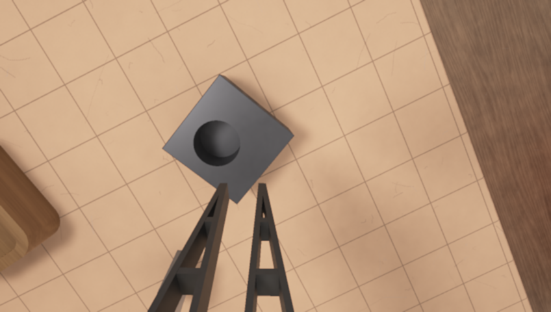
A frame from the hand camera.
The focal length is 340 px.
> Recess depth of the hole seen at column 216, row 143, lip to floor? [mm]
~33 millimetres
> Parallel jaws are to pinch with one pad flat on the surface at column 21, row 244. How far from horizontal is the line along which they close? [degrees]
~90 degrees
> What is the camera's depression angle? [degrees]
~78 degrees
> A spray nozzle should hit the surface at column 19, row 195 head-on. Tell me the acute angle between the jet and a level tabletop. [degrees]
~0 degrees
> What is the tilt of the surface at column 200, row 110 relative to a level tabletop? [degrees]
~0 degrees
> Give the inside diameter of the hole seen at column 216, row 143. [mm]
~34 millimetres
